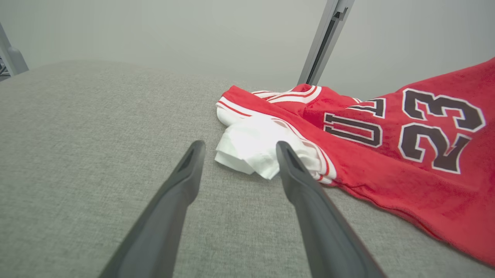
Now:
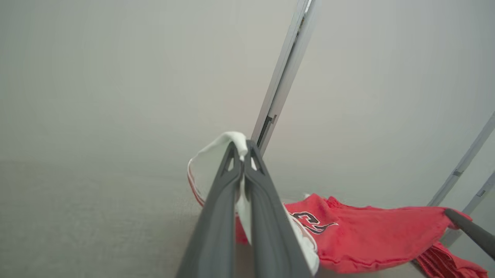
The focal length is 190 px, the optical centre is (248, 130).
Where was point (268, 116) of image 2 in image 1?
[336, 11]
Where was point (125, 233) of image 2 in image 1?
[200, 100]
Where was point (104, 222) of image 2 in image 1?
[180, 92]
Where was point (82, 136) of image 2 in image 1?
[144, 49]
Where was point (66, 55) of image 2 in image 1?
out of view
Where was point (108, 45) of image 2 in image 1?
out of view
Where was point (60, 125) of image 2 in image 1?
[123, 38]
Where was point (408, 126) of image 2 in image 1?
out of view
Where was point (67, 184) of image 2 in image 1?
[140, 69]
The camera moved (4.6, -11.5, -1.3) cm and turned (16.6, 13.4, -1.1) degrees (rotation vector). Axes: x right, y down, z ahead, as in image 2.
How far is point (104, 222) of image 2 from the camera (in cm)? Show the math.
Same point in image 1: (180, 92)
Lens distortion: too large to triangulate
Depth by eye ≈ 26.3 cm
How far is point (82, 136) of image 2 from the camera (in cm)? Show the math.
Same point in image 1: (144, 49)
Lens distortion: too large to triangulate
Depth by eye ≈ 55.9 cm
